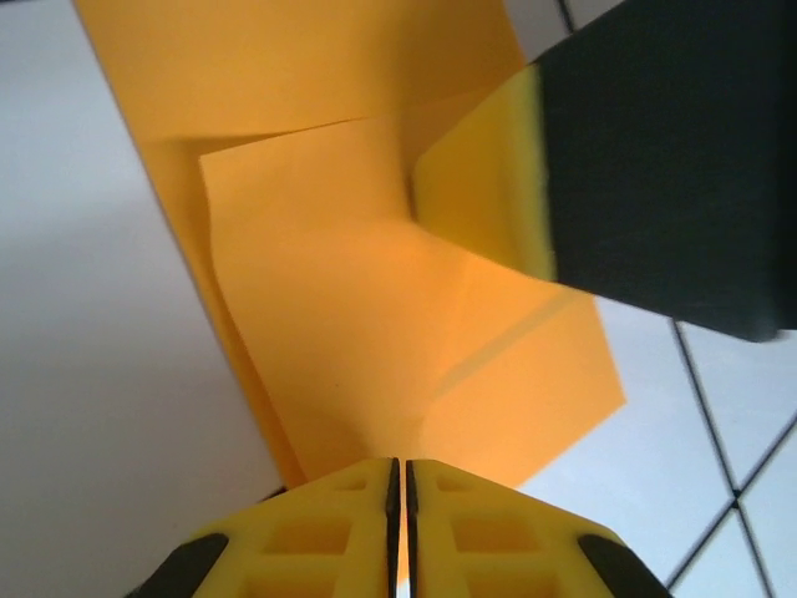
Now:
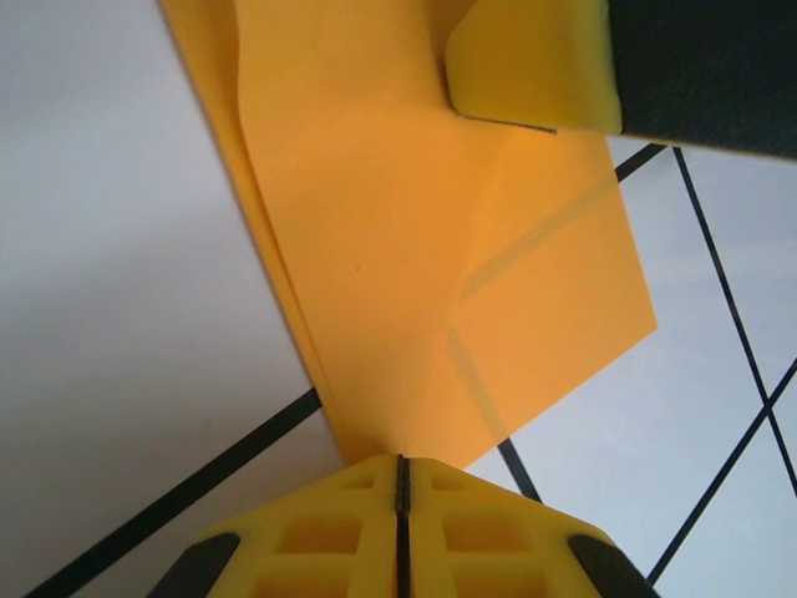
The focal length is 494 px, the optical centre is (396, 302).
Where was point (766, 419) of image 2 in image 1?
[734, 511]
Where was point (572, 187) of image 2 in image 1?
[537, 293]
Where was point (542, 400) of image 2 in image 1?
hidden
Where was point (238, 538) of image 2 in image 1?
on the gripper
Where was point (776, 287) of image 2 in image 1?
[749, 378]
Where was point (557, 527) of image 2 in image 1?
on the gripper
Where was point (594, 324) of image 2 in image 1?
[554, 424]
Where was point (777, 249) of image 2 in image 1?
[752, 341]
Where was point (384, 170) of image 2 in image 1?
[348, 288]
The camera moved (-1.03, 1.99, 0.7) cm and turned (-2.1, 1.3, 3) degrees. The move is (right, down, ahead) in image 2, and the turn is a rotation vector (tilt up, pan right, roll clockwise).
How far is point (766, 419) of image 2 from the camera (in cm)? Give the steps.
Match in image 1: (734, 511)
Lens distortion: small
Without the rotation = (734, 511) rotated by (2.1, -1.3, -3) degrees = (723, 470)
Shift in y = 470 - 419 = 51 px
Pixels from centre = 470 - 302 = 168 px
Depth = (focal length * move down - pixels from centre * move ahead) / shift = (494 * 1.99 - 168 * 0.7) / 51 = (983.06 - 117.6) / 51 = 865.46 / 51 = 17.0 cm
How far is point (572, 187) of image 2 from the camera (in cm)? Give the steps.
Match in image 1: (537, 293)
Lens distortion: small
Without the rotation = (537, 293) rotated by (2.1, -1.3, -3) degrees = (524, 268)
Shift in y = 268 - 187 = 81 px
Pixels from centre = 268 - 302 = -34 px
Depth = (focal length * move down - pixels from centre * move ahead) / shift = (494 * 1.99 - (-34) * 0.7) / 81 = (983.06 - (-23.8)) / 81 = 1006.86 / 81 = 12.4 cm
